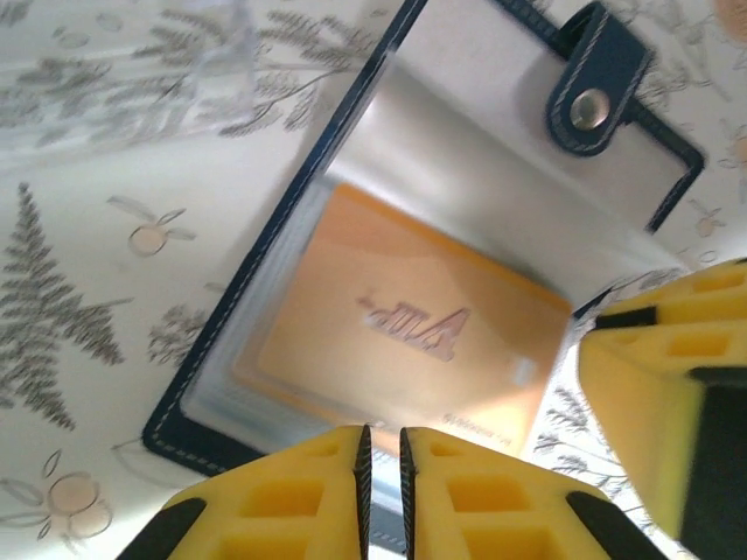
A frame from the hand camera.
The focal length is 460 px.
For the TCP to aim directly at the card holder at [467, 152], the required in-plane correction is 2 cm right and 5 cm up.
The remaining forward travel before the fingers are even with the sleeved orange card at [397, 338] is 4 cm.
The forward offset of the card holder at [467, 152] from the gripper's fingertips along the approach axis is 6 cm.
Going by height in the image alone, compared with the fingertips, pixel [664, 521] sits lower.
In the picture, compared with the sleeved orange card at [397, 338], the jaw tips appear lower.
